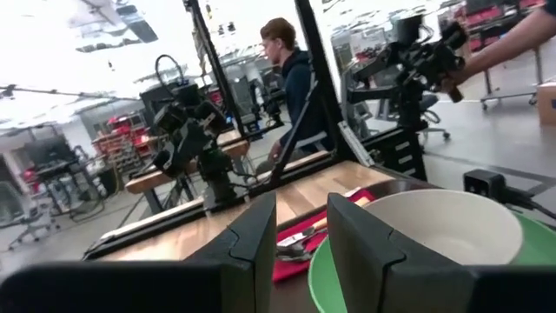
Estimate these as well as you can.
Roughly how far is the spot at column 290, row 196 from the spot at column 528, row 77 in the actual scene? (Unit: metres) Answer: Around 4.18 m.
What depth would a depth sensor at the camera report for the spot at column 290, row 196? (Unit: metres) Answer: Around 0.70 m.
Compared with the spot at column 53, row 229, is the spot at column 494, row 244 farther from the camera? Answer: No.
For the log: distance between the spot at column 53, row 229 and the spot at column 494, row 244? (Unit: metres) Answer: Around 5.47 m.
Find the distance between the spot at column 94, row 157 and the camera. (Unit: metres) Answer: Around 4.64 m.
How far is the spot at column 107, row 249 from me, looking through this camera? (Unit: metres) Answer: Around 0.72 m.
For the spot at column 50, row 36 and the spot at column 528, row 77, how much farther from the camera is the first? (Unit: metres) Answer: Around 0.69 m.
